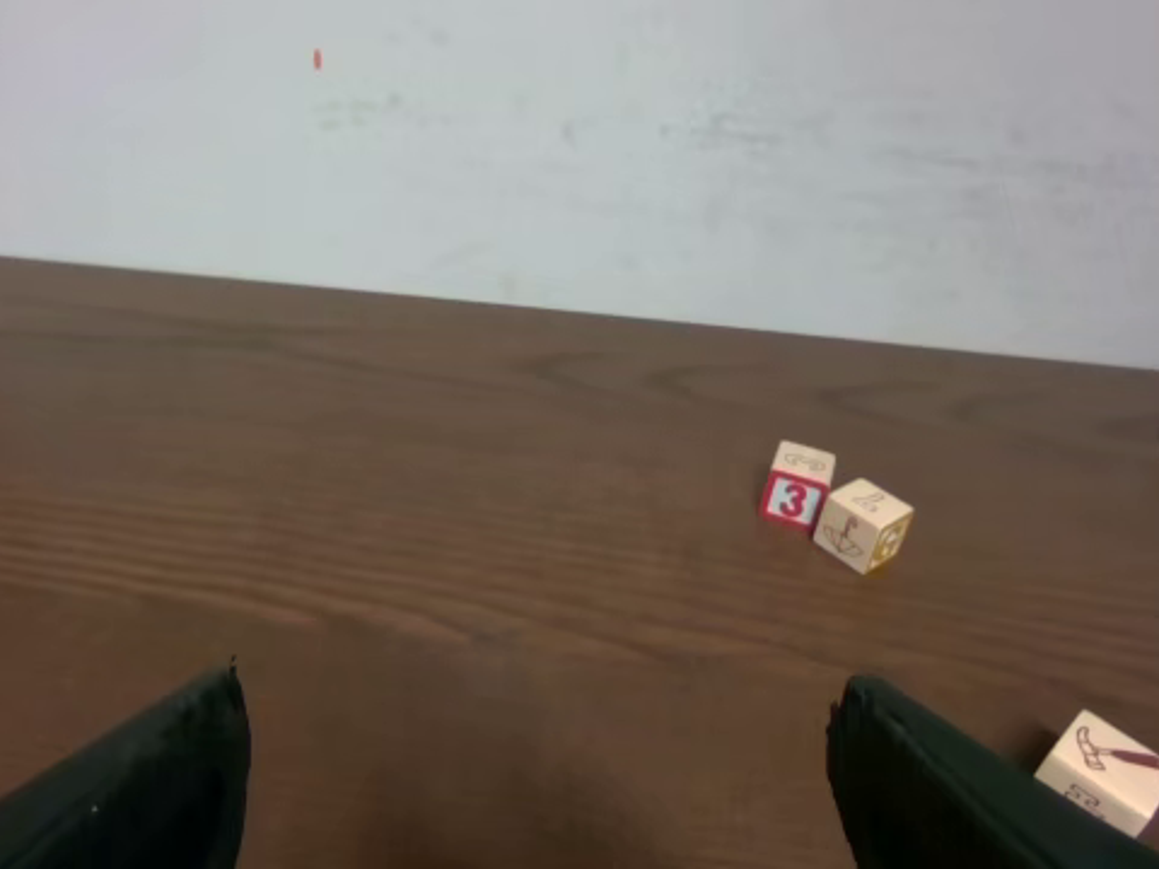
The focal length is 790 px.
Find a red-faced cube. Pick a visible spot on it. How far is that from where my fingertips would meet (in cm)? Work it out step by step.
Where the fingertips would meet: at (533, 714), depth ≈ 9.5 cm
Red-faced cube: at (795, 493), depth ≈ 39.3 cm
Ahead = object depth - fingertip depth = 39.3 - 9.5 = 29.8 cm
Right of the fingertips ≈ 12.9 cm
Down from the fingertips ≈ -0.5 cm
Distance = √(ahead² + right² + down²) = √(29.8² + 12.9² + (-0.5)²) = 32.5 cm
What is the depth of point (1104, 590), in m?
0.377
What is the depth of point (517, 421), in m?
0.472
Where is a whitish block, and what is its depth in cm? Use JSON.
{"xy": [1102, 771], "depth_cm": 25.3}
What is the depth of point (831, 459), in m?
0.401
